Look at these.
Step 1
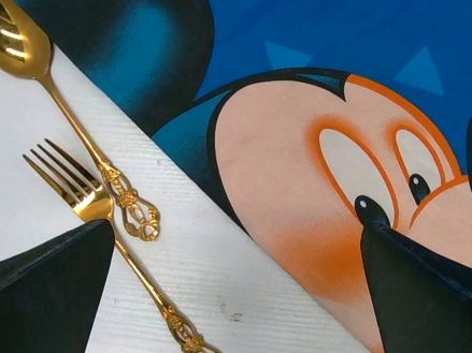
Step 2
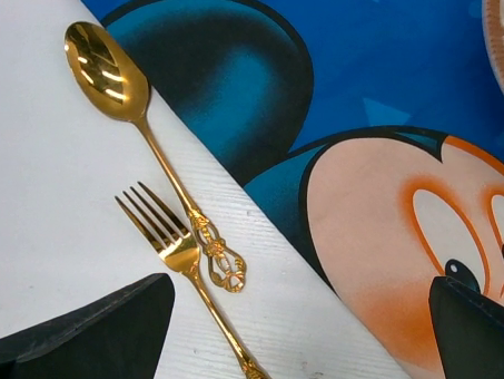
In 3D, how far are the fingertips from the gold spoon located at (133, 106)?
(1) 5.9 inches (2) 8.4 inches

2

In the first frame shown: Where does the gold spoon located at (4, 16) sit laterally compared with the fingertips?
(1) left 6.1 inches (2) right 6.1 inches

1

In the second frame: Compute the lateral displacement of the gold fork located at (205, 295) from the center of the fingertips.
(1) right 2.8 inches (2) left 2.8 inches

2

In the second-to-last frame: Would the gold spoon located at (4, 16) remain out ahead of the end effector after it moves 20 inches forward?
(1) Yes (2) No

2

